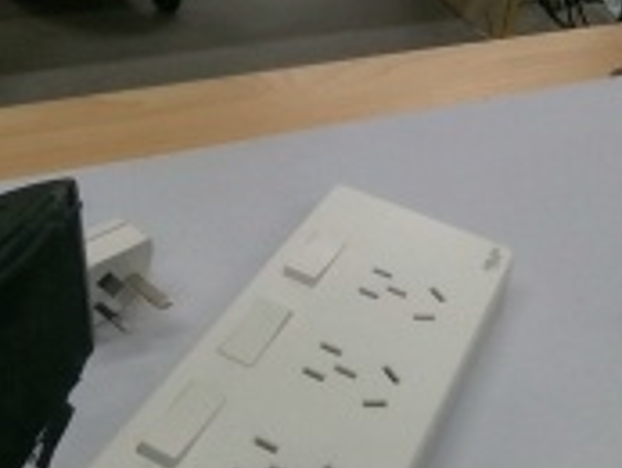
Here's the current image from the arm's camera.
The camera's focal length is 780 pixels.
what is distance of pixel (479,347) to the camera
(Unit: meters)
0.308 m
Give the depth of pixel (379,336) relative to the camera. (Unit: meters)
0.286 m
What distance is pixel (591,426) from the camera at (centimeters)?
29.1 cm
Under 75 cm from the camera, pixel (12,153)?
yes
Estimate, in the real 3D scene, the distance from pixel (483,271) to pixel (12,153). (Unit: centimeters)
26.3 cm
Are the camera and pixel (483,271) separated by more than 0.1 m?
yes
